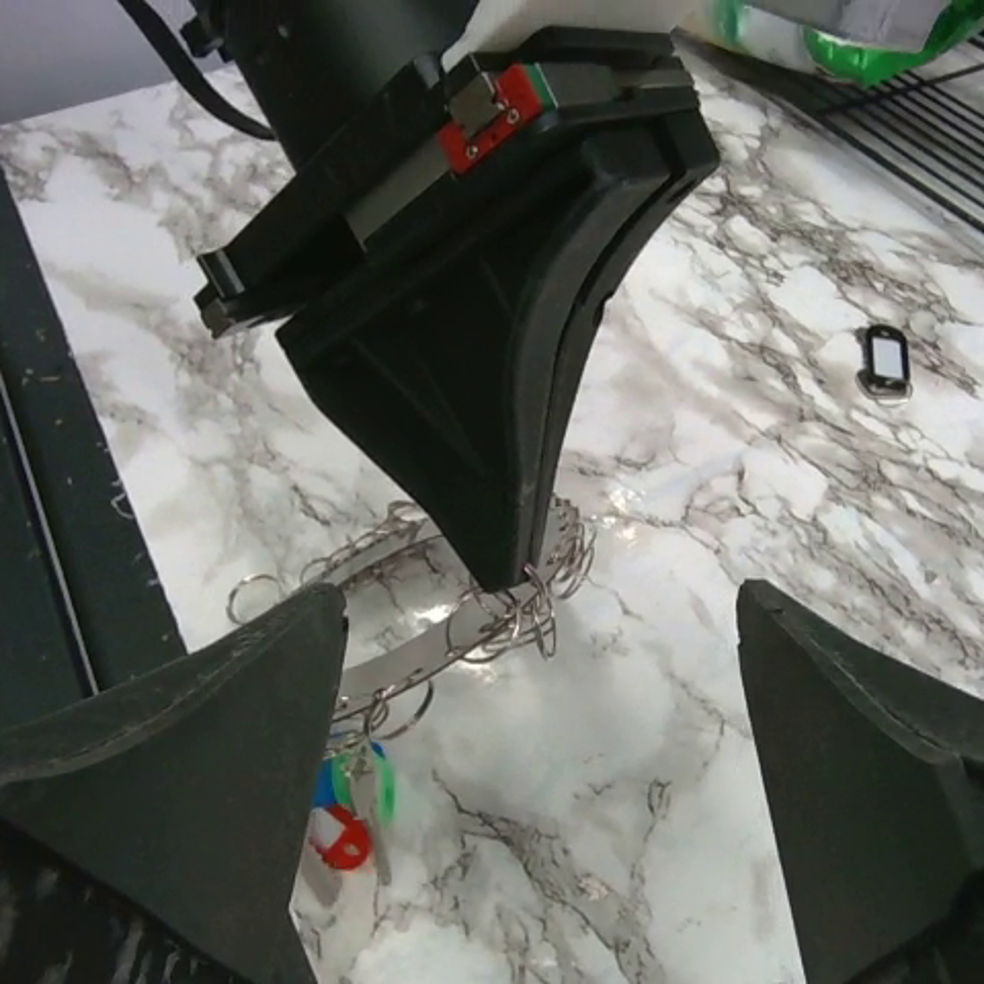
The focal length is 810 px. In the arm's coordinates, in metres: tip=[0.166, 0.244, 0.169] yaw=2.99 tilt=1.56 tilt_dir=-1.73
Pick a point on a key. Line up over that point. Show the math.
Key: at (365, 788)
Spot straight below the gripper: (547, 851)
Error right in the image ≈ -0.064 m
Error up in the image ≈ 0.020 m
Image right, in the arm's axes = (cos(yaw), sin(yaw)) = (cos(2.99), sin(2.99)) = (-0.989, 0.151)
Image up, in the arm's axes = (-sin(yaw), cos(yaw)) = (-0.151, -0.989)
Move = error right · image right + error up · image up = -0.064 · (-0.989, 0.151) + 0.020 · (-0.151, -0.989) = (0.060, -0.029) m
Goal = tip + move = (0.166, 0.244) + (0.060, -0.029) = (0.226, 0.215) m
Length of the move = √(0.060² + (-0.029)²) = 0.067 m
Already lined up (within 0.02 m)? 0.067 ≥ 0.02, so no
